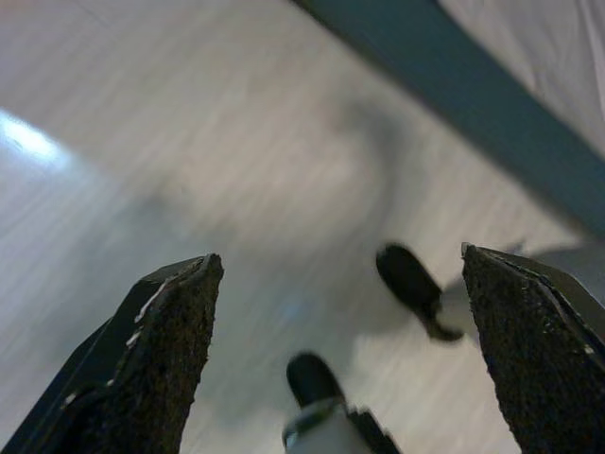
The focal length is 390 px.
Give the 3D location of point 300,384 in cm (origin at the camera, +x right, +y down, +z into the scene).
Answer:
(-0.5, 20.9, 51.4)

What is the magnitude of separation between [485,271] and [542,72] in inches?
18.66

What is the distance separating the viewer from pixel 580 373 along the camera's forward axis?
62mm

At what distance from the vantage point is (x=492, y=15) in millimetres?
442

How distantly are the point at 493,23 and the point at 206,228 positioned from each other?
0.480 metres

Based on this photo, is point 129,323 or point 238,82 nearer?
point 129,323

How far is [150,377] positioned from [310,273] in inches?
22.27

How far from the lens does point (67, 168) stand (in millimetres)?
610

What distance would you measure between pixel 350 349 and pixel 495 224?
0.342 metres

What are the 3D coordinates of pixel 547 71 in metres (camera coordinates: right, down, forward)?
(0.287, -0.183, 0.451)

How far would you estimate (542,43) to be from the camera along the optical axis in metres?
0.425

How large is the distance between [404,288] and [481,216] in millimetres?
221

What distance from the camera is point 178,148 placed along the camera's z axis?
0.635 meters

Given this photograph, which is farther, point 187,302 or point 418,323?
point 418,323

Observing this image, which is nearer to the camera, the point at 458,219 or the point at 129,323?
the point at 129,323

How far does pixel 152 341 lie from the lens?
2.66 inches

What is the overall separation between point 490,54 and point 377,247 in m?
0.319

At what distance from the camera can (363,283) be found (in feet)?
2.076

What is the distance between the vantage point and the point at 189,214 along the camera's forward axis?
0.620m

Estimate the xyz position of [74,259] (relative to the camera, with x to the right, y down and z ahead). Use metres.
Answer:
(-0.351, 0.049, 0.591)

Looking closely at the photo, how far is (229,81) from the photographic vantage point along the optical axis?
2.174ft
